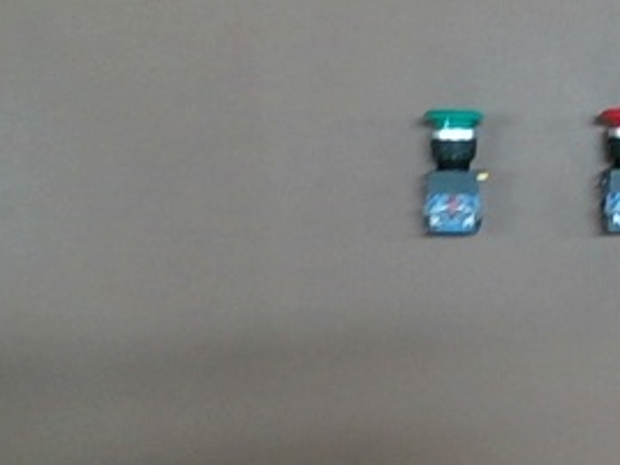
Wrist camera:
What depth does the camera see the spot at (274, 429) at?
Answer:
24.3 in
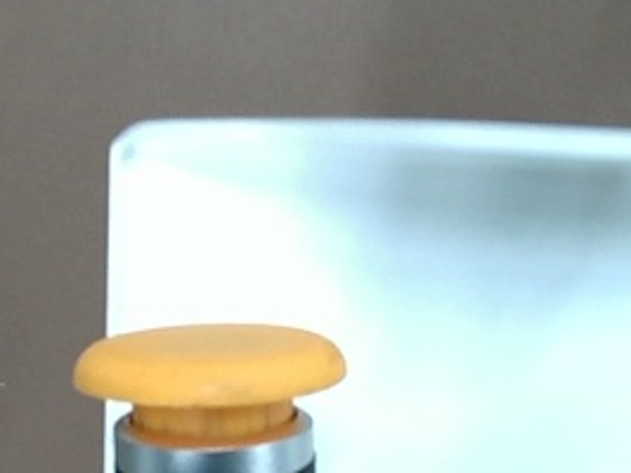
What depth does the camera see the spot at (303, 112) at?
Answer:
18.2 in
